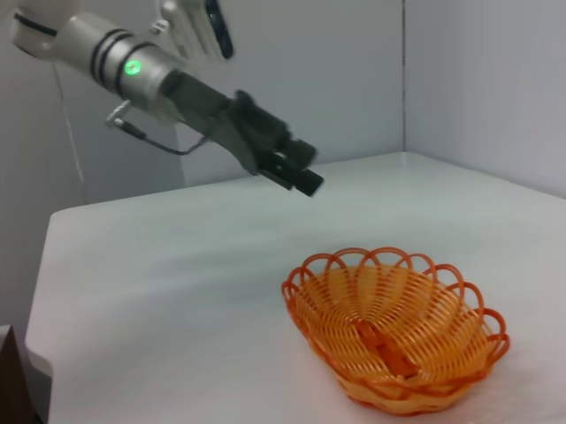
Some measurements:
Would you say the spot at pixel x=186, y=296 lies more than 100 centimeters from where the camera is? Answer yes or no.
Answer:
No.
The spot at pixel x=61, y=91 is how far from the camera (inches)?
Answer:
The depth is 43.2 inches.
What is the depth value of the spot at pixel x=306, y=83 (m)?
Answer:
0.876 meters, roughly.
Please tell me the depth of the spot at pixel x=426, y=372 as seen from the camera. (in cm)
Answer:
It's 33.0 centimeters away.
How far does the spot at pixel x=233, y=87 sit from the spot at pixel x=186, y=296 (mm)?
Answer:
Somewhere around 452 millimeters.
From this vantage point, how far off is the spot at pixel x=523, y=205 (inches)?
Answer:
The depth is 24.9 inches.
